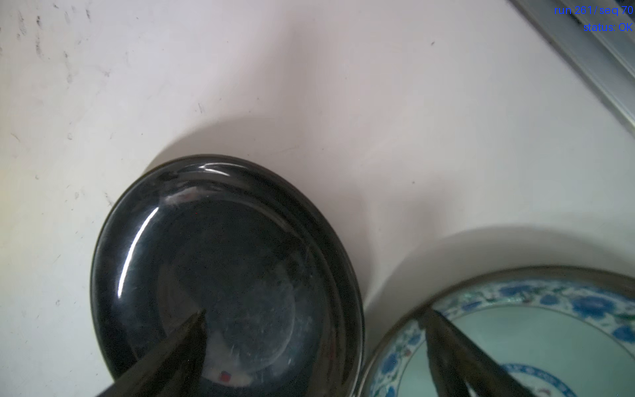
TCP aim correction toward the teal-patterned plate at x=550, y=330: 98 mm to the right, then 1 mm down
